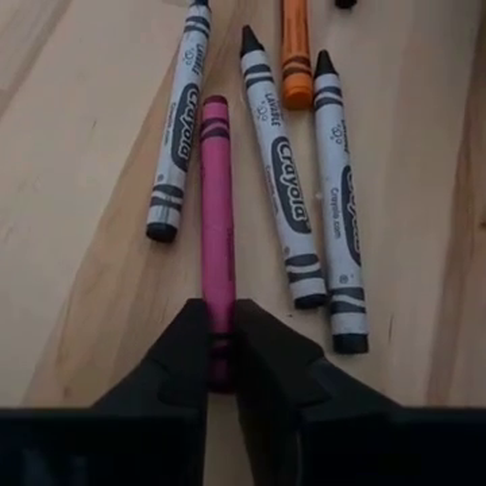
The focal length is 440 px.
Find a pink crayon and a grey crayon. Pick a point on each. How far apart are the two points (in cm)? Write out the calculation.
Pink crayon: at (218, 220), depth ~ 11.8 cm
Grey crayon: at (305, 274), depth ~ 11.2 cm
Gap across the image ~ 2.6 cm
Depth gap = 11.8 - 11.2 = 0.6 cm
Distance = sqrt(gap across the image**2 + depth gap**2) = sqrt(2.6**2 + 0.6**2) = 2.7 cm
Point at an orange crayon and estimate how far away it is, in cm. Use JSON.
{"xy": [296, 31], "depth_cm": 13.7}
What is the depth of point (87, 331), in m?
0.114
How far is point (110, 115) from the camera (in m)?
0.135
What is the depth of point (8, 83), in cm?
14.0
